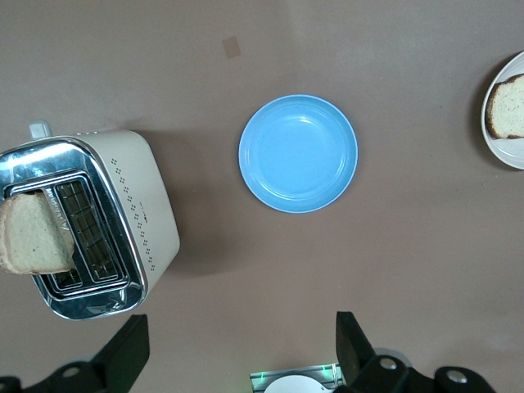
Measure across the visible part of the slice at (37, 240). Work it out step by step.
Real size ≈ 10.0 cm
Edges: (37, 192), (37, 273)
Size in pixels = 273 - 192 = 81 px
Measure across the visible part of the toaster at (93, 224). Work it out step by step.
Real size ≈ 24.3 cm
Edges: (60, 136), (126, 310)
Size in pixels = √((126 - 60)² + (310 - 136)²) = 186 px
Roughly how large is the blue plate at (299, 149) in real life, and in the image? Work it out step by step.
Real size ≈ 19.8 cm
Edges: (239, 153), (357, 153)
Size in pixels = 357 - 239 = 118 px
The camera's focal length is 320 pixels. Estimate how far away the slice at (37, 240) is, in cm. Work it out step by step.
Depth = focal length · real size / size in pixels = 320 · 10.0 / 81 = 39.5 cm
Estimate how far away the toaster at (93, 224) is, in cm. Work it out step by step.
Depth = focal length · real size / size in pixels = 320 · 24.3 / 186 = 41.8 cm
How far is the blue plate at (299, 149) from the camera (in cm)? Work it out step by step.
Depth = focal length · real size / size in pixels = 320 · 19.8 / 118 = 53.7 cm
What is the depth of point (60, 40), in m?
0.513
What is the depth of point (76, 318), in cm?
44.4
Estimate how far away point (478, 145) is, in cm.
54.2
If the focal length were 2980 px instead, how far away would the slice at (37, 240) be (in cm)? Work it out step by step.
Depth = focal length · real size / size in pixels = 2980 · 10.0 / 81 = 367.9 cm
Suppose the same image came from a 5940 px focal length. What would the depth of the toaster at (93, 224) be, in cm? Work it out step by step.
Depth = focal length · real size / size in pixels = 5940 · 24.3 / 186 = 776.0 cm
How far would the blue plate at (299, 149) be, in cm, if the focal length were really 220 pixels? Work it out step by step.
Depth = focal length · real size / size in pixels = 220 · 19.8 / 118 = 36.9 cm
